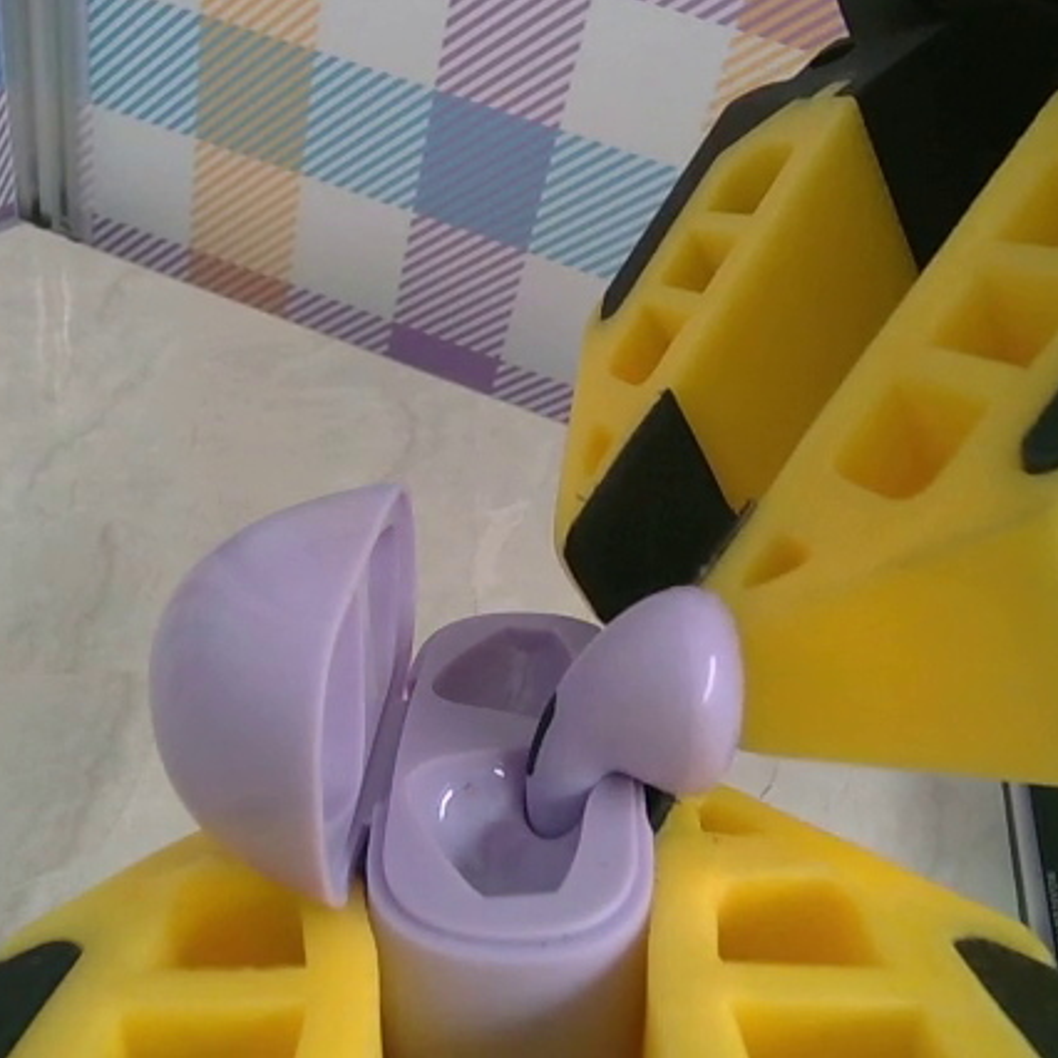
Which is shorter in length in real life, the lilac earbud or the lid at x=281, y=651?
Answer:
the lilac earbud
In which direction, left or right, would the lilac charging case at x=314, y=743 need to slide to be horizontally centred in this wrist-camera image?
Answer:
right
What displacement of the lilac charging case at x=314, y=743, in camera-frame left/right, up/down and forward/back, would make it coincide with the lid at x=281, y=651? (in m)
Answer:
left: 0.003 metres, then up: 0.005 metres, then forward: 0.002 metres
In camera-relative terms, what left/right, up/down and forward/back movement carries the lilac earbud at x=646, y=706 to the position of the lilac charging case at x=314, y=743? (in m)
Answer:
left: 0.022 metres, then down: 0.001 metres, then back: 0.005 metres
